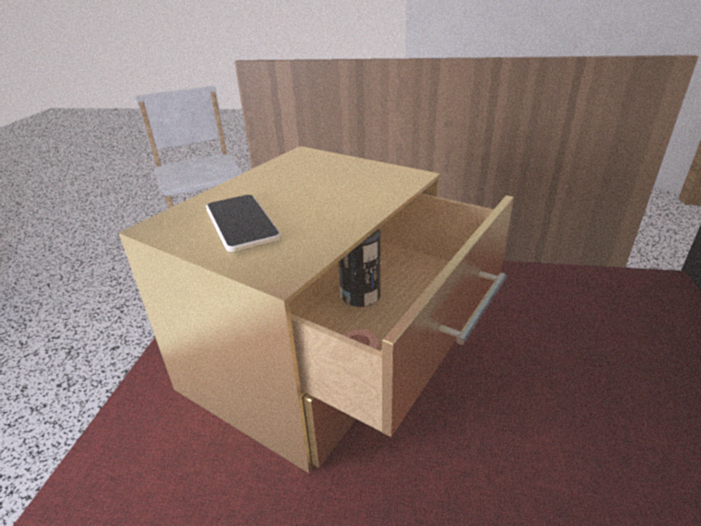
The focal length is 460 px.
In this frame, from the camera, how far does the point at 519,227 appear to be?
1394 mm

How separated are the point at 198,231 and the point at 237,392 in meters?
0.241

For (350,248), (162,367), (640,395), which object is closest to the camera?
(350,248)

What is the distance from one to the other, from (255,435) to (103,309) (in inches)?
75.45

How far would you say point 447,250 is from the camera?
0.821m

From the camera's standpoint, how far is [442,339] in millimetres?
600

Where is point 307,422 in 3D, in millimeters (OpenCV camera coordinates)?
(-59, 215, 622)

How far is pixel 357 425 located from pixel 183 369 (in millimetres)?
294

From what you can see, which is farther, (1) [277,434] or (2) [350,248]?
(1) [277,434]

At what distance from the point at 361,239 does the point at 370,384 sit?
7.66 inches

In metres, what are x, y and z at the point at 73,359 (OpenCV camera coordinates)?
(-1.202, 0.420, 2.000)

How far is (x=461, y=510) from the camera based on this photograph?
2.026ft

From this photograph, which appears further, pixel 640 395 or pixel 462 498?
pixel 640 395

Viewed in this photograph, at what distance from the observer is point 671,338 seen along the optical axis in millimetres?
875

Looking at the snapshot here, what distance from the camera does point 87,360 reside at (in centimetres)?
199.2

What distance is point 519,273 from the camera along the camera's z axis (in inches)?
42.32

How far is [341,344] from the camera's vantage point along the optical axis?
500 mm
